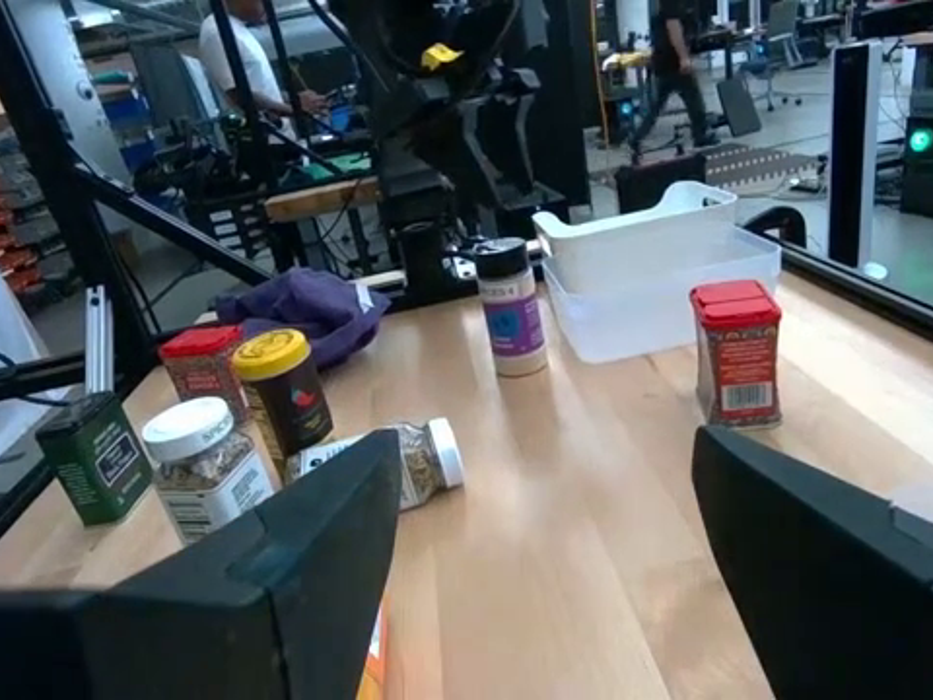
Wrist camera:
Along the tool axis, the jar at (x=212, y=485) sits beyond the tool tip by 19 centimetres.
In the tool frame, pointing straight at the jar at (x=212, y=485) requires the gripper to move down.
